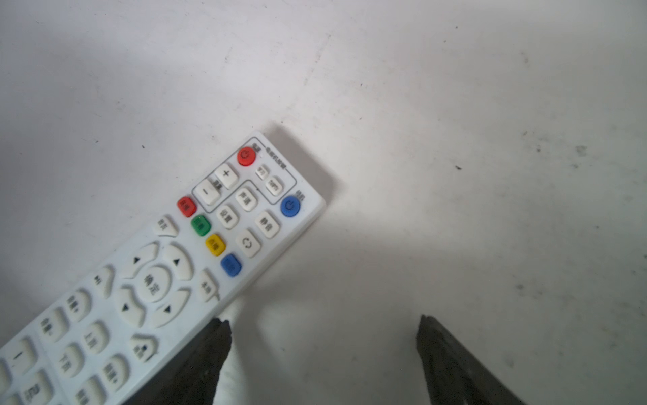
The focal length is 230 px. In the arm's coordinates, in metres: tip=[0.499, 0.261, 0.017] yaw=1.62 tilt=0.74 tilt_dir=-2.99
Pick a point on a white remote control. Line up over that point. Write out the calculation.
White remote control: at (106, 336)
Where the gripper would land: (321, 324)
Error right in the image: about -0.082 m
Error up in the image: about -0.001 m
Image right, in the arm's axes = (cos(yaw), sin(yaw)) = (cos(1.62), sin(1.62)) = (-0.049, 0.999)
Image up, in the arm's axes = (-sin(yaw), cos(yaw)) = (-0.999, -0.049)
Move = error right * image right + error up * image up = -0.082 * (-0.049, 0.999) + (-0.001) * (-0.999, -0.049) = (0.005, -0.082) m
New position = tip + move = (0.499, 0.261) + (0.005, -0.082) = (0.504, 0.179) m
Length of the move = sqrt(0.005^2 + (-0.082)^2) = 0.082 m
Lined up already (within 0.02 m)? 0.082 >= 0.02, so no
